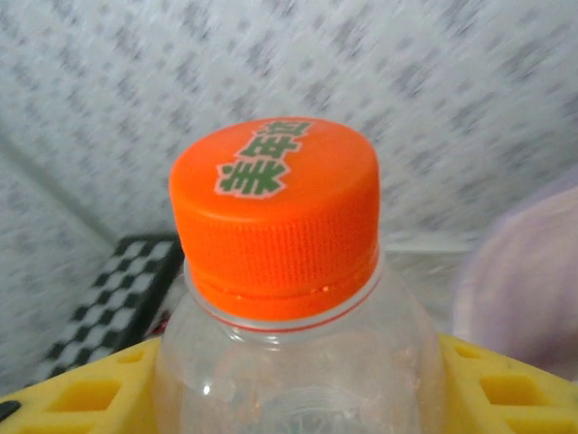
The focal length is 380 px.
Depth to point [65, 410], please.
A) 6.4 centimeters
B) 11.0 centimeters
A
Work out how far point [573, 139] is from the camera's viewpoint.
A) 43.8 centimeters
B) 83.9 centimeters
A
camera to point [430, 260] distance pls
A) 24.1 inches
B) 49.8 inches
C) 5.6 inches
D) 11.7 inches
A
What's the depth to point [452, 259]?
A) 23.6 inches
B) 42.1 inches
A
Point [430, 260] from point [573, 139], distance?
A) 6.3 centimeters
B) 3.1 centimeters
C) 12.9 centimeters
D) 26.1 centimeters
D
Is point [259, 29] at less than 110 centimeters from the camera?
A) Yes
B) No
A
